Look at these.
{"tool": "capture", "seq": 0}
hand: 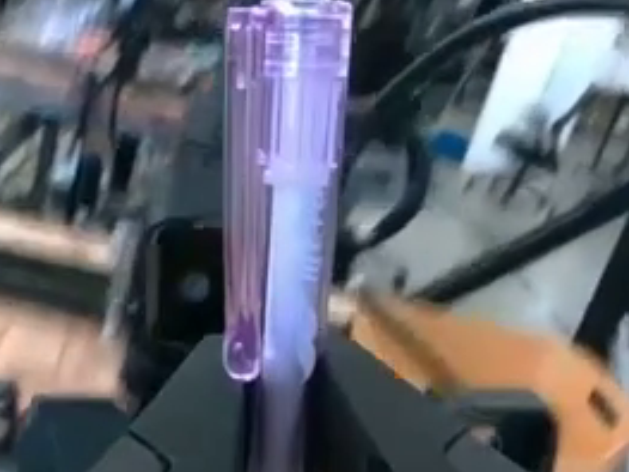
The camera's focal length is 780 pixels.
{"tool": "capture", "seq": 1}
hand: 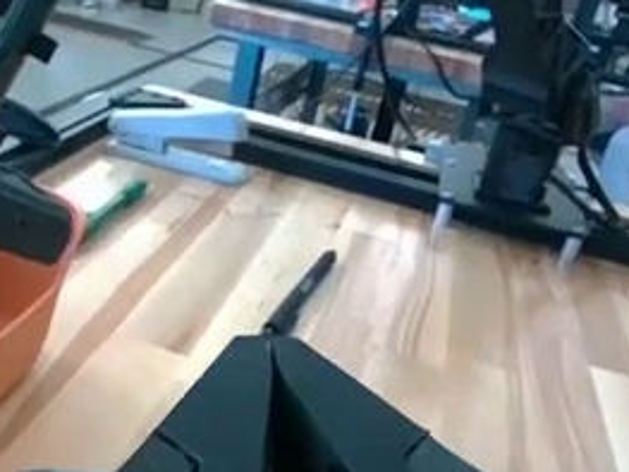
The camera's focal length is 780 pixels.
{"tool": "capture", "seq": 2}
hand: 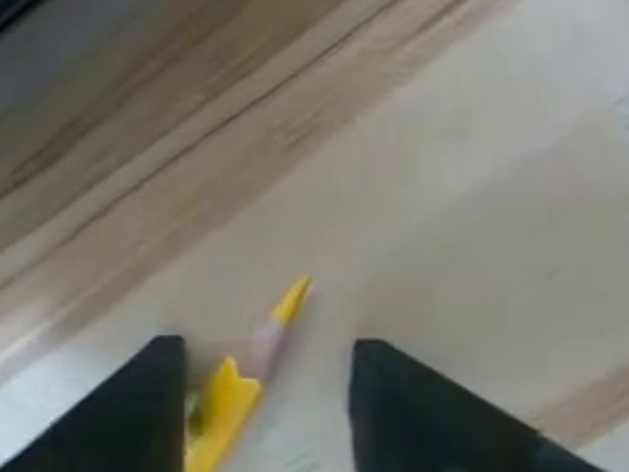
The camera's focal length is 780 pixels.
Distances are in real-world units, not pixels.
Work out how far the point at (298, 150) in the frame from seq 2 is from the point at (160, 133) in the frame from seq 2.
1.7 centimetres
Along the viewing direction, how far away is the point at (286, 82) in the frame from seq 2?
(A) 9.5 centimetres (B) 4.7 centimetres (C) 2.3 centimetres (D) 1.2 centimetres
(A)
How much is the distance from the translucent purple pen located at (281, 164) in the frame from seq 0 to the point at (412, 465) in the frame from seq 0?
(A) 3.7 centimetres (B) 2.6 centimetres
(A)
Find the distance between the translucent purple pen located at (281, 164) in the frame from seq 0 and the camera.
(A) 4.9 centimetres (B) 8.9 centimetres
(B)
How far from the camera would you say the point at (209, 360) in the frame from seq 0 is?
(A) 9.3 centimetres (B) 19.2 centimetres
(A)
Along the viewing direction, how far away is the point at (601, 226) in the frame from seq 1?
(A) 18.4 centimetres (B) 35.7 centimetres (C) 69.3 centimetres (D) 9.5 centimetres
(C)
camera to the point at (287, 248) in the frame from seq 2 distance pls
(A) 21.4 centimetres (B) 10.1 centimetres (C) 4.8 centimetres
(B)
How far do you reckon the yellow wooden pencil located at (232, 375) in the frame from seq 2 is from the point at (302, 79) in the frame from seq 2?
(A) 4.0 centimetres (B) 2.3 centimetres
(A)
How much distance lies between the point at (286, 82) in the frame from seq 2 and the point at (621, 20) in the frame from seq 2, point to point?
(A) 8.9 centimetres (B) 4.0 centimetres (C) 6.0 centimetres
(B)
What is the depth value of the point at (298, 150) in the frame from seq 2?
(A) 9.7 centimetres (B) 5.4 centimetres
(A)
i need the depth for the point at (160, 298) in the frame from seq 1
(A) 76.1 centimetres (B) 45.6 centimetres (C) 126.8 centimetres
(B)
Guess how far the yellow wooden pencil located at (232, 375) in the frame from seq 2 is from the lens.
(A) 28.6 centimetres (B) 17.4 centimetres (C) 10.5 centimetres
(C)
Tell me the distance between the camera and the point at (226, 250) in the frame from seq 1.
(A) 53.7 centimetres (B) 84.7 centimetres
(A)
